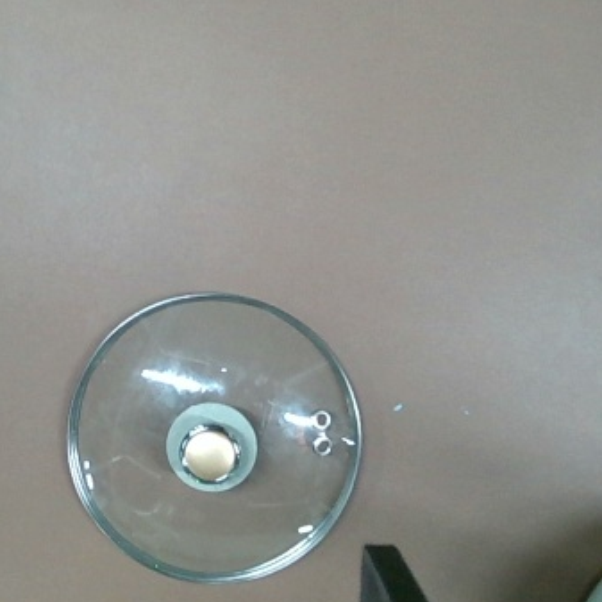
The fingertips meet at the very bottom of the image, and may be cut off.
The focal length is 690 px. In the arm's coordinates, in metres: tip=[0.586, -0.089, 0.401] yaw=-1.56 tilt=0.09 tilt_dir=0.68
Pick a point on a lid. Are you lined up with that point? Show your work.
Lid: pixel (215, 415)
Where the gripper would land: (218, 386)
Gap right in the image ≈ -0.001 m
Gap up in the image ≈ -0.018 m
Image right, in the arm's axes = (cos(yaw), sin(yaw)) = (cos(-1.56), sin(-1.56)) = (0.011, -1.000)
Image up, in the arm's axes = (-sin(yaw), cos(yaw)) = (1.000, 0.011)
Move = gap right × image right + gap up × image up = -0.001 × (0.011, -1.000) + (-0.018) × (1.000, 0.011) = (-0.018, 0.001) m
Target = tip + move = (0.586, -0.089) + (-0.018, 0.001) = (0.568, -0.088) m
Distance to move = √((-0.018)² + 0.001²) = 0.018 m
Lined up (within 0.02 m)? 0.018 < 0.02, so yes
